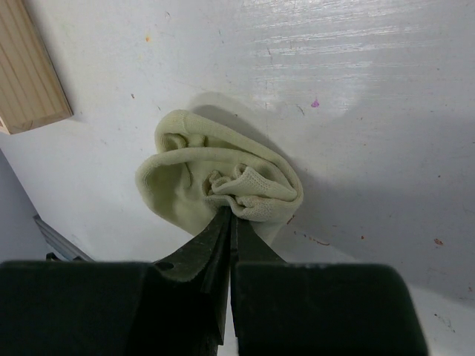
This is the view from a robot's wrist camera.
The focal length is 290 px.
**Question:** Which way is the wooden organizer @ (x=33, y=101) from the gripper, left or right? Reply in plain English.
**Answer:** Confirmed: left.

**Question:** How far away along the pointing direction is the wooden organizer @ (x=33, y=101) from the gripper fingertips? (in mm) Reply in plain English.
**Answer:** 108 mm along the approach axis.

